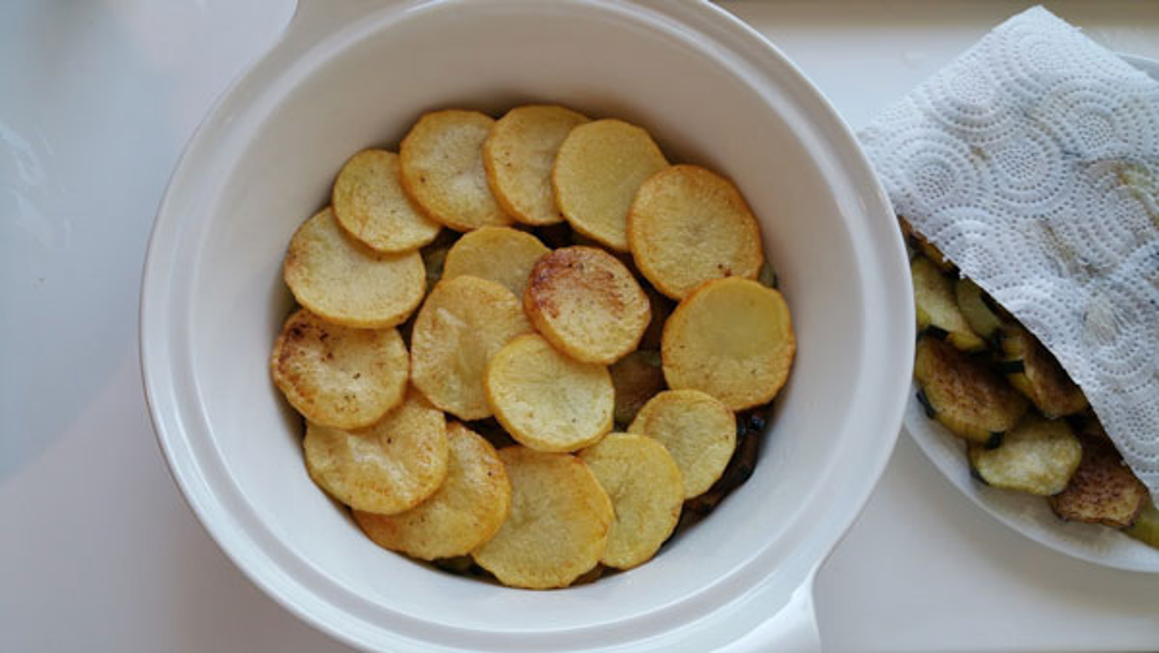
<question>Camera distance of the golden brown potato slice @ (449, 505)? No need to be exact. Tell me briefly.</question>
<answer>The golden brown potato slice @ (449, 505) appears at a camera distance of 18 inches.</answer>
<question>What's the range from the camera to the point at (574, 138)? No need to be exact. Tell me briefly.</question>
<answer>The point at (574, 138) lies at roughly 20 inches from the camera.</answer>
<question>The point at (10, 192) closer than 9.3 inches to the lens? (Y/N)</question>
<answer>N</answer>
